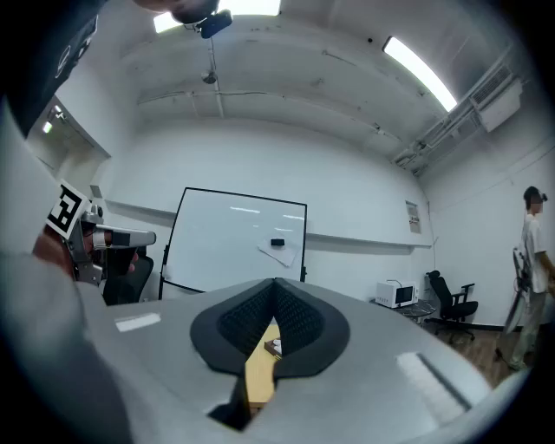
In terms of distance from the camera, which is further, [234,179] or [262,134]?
[262,134]

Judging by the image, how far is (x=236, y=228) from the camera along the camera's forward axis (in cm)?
110.8

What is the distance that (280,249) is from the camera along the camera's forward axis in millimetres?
1109

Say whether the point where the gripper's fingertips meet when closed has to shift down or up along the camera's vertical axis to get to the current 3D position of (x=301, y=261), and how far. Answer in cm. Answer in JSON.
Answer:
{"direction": "down", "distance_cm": 31.4}

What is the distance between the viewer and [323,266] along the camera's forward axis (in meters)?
1.44

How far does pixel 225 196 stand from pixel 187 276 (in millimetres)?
789

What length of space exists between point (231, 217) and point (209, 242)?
294 mm

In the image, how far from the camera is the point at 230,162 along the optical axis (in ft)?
4.88

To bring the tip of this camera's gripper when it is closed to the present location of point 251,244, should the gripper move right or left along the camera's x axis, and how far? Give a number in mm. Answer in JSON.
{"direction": "left", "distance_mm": 212}

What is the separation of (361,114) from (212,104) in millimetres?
2341

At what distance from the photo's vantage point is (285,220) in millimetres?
1187

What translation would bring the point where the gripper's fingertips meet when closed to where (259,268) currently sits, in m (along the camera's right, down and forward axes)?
(-0.142, 0.354, 0.939)

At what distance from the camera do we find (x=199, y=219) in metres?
1.08

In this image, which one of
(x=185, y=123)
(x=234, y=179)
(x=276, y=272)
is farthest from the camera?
(x=185, y=123)

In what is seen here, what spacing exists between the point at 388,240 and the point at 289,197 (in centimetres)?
153.2

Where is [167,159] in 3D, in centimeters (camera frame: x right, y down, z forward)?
(-150.5, -81.4, 139.6)

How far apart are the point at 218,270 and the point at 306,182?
1.33 meters

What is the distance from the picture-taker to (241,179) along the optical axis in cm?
143.7

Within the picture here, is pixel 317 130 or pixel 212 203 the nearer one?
pixel 212 203

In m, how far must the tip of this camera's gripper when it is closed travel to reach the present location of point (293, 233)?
1.07

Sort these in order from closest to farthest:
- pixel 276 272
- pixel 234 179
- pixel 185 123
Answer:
pixel 276 272, pixel 234 179, pixel 185 123

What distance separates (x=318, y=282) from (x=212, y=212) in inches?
52.46

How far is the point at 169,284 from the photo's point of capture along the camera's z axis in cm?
89.6

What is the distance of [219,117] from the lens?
68.01 inches

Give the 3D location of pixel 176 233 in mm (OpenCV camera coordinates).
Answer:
(-921, 131, 1019)

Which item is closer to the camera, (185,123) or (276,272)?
(276,272)

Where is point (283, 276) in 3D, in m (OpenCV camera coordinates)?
(0.046, 0.479, 1.052)
